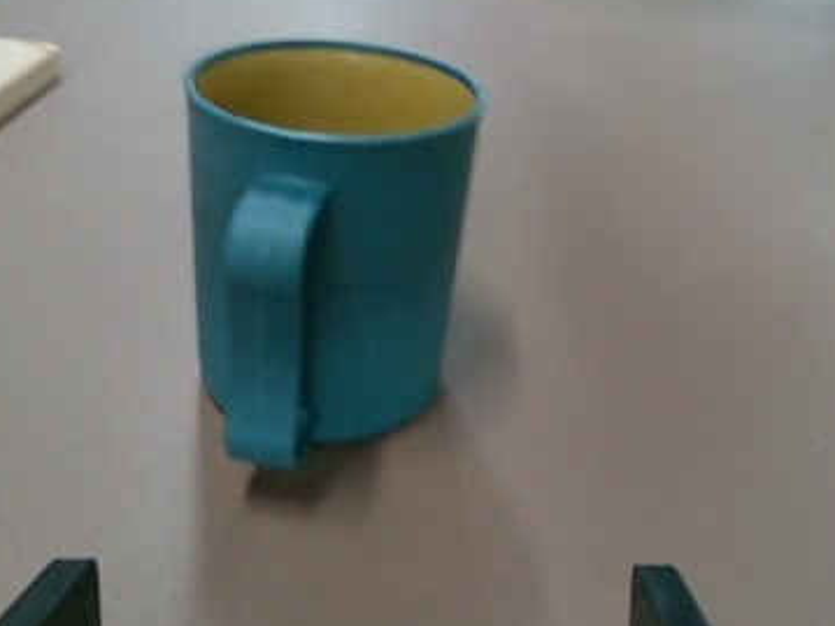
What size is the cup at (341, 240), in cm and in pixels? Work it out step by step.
Physical size ≈ 11.6 cm
Edge pixels: (331, 40), (351, 440)
Size in the image = √((351 - 331)² + (440 - 40)²) = 400 px
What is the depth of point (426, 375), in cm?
26.3
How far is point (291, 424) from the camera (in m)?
0.217
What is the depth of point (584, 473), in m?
0.254
